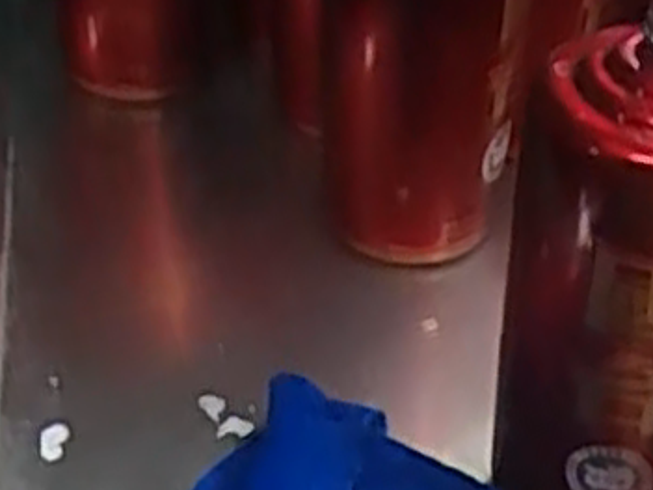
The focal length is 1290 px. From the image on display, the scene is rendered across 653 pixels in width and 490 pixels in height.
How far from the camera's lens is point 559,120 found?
14.10 inches

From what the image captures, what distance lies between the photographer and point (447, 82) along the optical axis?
1.642ft

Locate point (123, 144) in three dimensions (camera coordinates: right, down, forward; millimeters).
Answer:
(-96, -48, 628)

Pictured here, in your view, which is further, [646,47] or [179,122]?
[179,122]

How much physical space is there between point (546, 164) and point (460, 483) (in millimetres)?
132

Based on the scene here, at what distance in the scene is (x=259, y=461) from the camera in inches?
17.65

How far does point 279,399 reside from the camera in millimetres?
473

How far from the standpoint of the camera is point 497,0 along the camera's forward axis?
1.535 feet

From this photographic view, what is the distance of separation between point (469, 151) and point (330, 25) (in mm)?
78

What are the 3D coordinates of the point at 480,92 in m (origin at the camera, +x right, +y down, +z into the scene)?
(0.060, -0.059, 0.498)

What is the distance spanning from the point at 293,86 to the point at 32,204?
12.9cm

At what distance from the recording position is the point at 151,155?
627 mm

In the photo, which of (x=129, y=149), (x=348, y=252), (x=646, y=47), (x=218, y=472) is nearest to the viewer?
(x=646, y=47)

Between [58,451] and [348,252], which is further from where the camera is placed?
[348,252]

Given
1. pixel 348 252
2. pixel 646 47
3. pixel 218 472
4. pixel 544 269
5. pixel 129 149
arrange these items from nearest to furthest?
pixel 646 47 → pixel 544 269 → pixel 218 472 → pixel 348 252 → pixel 129 149

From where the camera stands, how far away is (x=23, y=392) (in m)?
0.50

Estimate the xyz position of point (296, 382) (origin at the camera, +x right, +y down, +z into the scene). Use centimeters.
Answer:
(-1.1, 5.0, 47.2)

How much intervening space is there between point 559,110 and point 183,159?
1.017 feet

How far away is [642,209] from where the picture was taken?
1.110 feet

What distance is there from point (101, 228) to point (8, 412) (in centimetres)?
13.0

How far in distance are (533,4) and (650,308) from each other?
0.18 m

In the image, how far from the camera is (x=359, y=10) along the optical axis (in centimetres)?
51.2

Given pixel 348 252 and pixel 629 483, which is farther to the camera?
pixel 348 252
